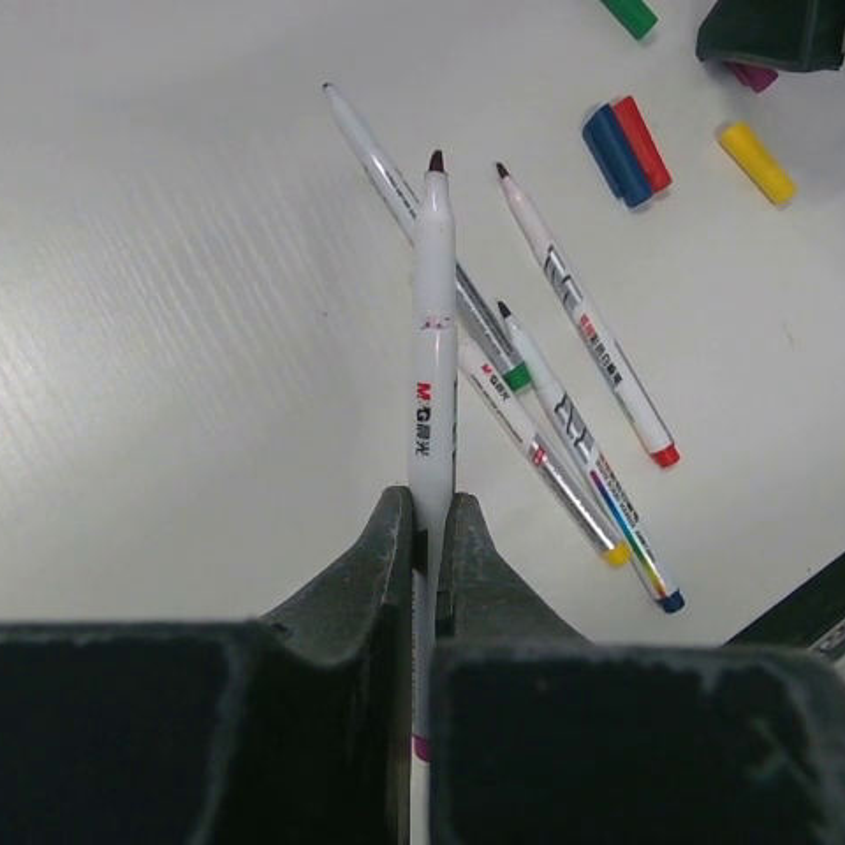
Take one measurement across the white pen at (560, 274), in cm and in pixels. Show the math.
Real size ≈ 13.5 cm
Endpoints: (497, 164), (672, 466)
Size in pixels = √((672 - 497)² + (466 - 164)²) = 349 px
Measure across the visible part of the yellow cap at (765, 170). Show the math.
Real size ≈ 4.3 cm
Endpoints: (726, 126), (791, 198)
Size in pixels = √((791 - 726)² + (198 - 126)²) = 97 px
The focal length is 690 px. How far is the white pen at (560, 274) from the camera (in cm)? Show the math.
Depth = focal length · real size / size in pixels = 690 · 13.5 / 349 = 26.7 cm
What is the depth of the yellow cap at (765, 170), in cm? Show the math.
Depth = focal length · real size / size in pixels = 690 · 4.3 / 97 = 30.6 cm
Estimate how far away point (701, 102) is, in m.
0.305
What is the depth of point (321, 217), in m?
0.242
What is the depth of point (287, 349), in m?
0.233
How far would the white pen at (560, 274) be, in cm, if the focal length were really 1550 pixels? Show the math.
Depth = focal length · real size / size in pixels = 1550 · 13.5 / 349 = 60.0 cm
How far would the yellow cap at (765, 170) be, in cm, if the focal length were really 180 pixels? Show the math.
Depth = focal length · real size / size in pixels = 180 · 4.3 / 97 = 8.0 cm
